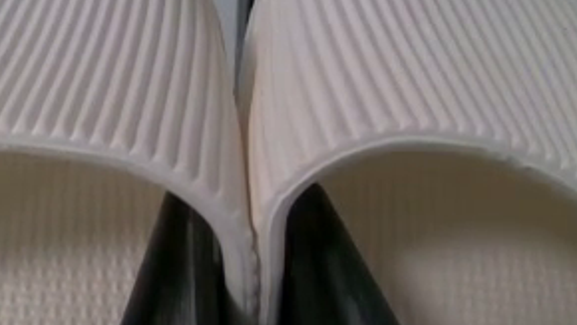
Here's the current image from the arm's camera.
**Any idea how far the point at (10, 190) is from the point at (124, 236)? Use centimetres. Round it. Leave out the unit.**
3

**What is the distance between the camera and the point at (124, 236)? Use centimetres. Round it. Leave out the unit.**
15

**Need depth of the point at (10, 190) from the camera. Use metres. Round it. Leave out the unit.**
0.14

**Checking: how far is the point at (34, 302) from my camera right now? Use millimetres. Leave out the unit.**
130

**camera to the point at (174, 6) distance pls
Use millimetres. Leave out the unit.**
141

